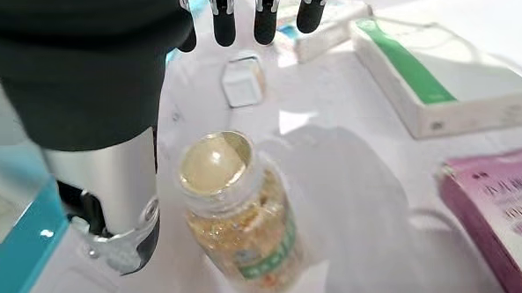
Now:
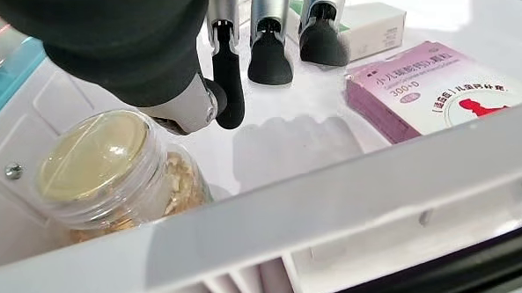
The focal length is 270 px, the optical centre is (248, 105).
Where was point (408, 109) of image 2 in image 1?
[520, 244]
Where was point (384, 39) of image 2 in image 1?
[501, 115]
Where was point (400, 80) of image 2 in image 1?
[516, 196]
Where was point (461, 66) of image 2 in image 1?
out of view
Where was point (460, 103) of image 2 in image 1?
out of view
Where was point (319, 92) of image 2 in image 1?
[405, 170]
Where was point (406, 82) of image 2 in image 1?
out of view
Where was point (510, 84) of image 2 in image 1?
out of view
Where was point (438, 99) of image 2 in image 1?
out of view
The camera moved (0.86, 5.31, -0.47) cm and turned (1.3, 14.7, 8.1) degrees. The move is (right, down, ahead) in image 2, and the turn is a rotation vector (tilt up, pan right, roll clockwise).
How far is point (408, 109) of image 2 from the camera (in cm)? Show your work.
Match in image 1: (520, 244)
Lens distortion: small
With the camera's turn undone = (520, 244) rotated by (-1.3, -14.7, -8.1) degrees = (422, 196)
Shift in y = 196 - 109 = 87 px
Pixels from centre = 196 - 105 = 91 px
Depth = (focal length × move down - pixels from centre × move ahead) / shift = (270 × 5.31 - 91 × (-0.47)) / 87 = (1433.7 - (-42.77)) / 87 = 1476.47 / 87 = 17.0 cm
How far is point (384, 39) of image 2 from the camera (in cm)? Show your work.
Match in image 1: (501, 115)
Lens distortion: small
With the camera's turn undone = (501, 115) rotated by (-1.3, -14.7, -8.1) degrees = (394, 94)
Shift in y = 94 - 39 = 55 px
Pixels from centre = 94 - 105 = -11 px
Depth = (focal length × move down - pixels from centre × move ahead) / shift = (270 × 5.31 - (-11) × (-0.47)) / 55 = (1433.7 - 5.17) / 55 = 1428.53 / 55 = 26.0 cm
